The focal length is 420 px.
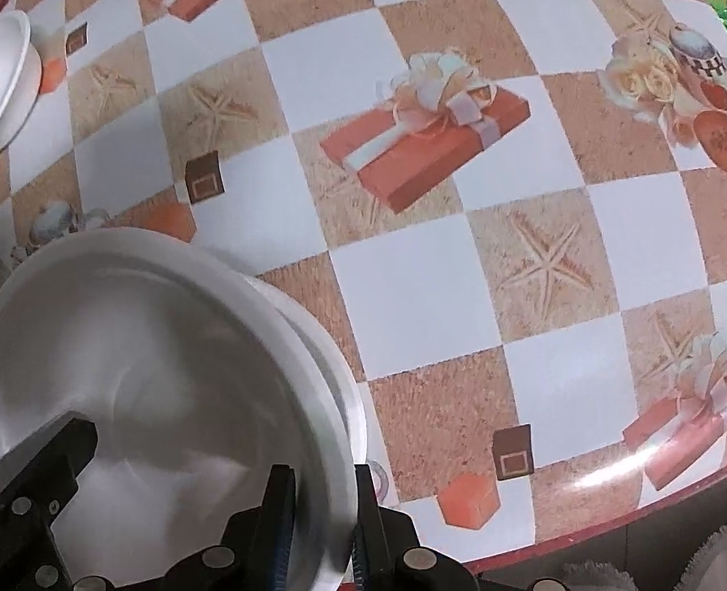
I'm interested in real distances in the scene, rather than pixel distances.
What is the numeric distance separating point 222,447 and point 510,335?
0.131 metres

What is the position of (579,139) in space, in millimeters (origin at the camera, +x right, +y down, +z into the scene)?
(107, -81, 178)

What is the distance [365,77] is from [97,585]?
0.706 feet

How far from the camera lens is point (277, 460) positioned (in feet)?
0.401

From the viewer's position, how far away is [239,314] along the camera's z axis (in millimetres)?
81

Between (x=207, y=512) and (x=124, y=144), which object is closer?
(x=207, y=512)

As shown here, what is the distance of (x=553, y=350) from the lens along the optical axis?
179 millimetres

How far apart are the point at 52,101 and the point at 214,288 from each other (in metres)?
0.254

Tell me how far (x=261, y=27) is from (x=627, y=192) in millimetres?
205

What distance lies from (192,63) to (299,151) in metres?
0.089

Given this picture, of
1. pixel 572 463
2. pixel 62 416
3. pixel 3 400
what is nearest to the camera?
pixel 3 400

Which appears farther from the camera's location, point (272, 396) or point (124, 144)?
point (124, 144)

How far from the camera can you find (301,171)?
0.190m

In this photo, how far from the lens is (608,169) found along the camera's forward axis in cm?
17.7

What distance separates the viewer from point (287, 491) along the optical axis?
0.092 m

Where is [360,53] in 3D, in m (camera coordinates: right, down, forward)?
(0.002, -0.123, 0.187)

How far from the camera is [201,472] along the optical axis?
0.423 feet

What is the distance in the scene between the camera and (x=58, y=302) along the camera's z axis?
3.94 inches

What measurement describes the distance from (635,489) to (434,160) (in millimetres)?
194

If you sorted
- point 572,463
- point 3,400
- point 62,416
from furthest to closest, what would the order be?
point 572,463, point 62,416, point 3,400

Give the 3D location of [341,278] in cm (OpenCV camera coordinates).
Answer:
(-1.0, -0.8, 18.9)

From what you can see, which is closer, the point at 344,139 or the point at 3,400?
the point at 3,400

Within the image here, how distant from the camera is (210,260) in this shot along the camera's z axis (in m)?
0.083
